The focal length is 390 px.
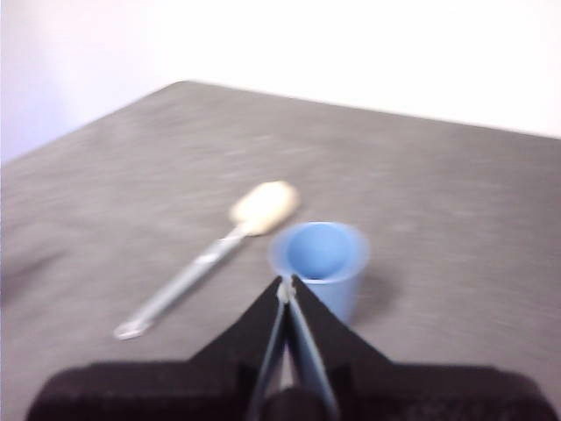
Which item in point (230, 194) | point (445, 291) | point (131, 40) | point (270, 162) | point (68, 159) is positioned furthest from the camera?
point (131, 40)

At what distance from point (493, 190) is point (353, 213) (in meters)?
0.210

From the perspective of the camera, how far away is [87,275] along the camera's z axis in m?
0.523

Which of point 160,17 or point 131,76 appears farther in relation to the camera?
point 131,76

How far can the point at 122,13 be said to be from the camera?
3.241ft

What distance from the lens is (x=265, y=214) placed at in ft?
1.787

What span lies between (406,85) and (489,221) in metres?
0.350

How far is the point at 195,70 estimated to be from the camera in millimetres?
995

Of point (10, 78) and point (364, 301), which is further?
point (10, 78)

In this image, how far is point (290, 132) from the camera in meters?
0.781

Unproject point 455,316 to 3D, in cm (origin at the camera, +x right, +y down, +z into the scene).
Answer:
(18.0, 11.5, 42.7)

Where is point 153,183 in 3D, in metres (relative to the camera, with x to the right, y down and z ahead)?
(-0.229, -0.044, 0.679)

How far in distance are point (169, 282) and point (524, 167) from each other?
1.834 feet

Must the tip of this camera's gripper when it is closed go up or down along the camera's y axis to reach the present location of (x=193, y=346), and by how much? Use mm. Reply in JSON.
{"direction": "down", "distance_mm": 122}

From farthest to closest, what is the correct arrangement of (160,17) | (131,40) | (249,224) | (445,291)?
(131,40)
(160,17)
(249,224)
(445,291)

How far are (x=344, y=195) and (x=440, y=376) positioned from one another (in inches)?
22.09

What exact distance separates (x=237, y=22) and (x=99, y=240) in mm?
560

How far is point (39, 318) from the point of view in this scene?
1.551ft

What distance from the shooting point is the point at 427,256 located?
19.56 inches

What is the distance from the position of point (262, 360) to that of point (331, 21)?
0.793 meters

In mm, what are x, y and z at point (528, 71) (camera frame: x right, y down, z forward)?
(398, -228, 656)

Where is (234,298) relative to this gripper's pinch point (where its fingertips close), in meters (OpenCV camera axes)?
(-0.063, 0.081, 0.340)

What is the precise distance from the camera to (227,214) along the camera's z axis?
0.599m

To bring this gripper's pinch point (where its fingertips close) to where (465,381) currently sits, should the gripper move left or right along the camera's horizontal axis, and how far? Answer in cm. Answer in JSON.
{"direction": "right", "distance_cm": 2.5}

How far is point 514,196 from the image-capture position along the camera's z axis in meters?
0.571

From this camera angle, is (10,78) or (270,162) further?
(10,78)

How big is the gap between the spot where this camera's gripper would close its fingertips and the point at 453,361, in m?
0.325
